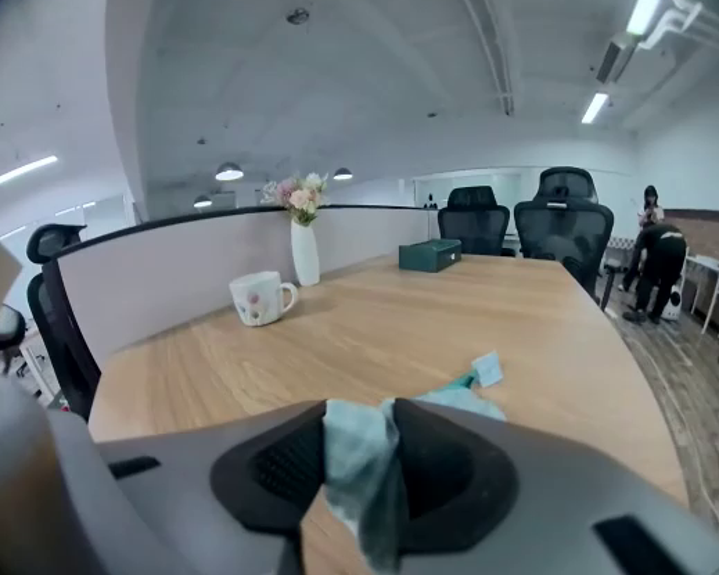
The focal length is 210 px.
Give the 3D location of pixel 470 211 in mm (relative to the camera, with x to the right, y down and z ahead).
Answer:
(783, -547, 1333)

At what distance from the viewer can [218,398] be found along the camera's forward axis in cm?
19.9

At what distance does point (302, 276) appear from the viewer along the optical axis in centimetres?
60.5

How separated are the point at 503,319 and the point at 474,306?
0.215 feet

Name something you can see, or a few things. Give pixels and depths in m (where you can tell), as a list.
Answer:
- teal pouch (362,480)
- tag (488,367): 0.182 m

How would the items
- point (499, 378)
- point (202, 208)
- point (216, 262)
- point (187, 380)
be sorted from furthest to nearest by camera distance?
point (202, 208) > point (216, 262) > point (187, 380) > point (499, 378)

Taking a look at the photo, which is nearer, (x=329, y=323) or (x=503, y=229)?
(x=329, y=323)

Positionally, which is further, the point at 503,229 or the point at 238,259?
the point at 503,229

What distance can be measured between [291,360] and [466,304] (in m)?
0.324

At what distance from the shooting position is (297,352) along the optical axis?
0.282 meters

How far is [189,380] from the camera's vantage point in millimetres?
227

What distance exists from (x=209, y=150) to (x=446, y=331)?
216.14 inches

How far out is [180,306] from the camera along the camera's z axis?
0.416 metres

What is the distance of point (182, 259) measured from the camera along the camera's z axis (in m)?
0.409

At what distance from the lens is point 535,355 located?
20.5cm

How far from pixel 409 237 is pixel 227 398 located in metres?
1.219

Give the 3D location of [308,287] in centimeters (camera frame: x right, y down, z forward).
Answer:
(-15.0, 0.0, 59.9)

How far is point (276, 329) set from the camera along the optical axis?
13.99 inches
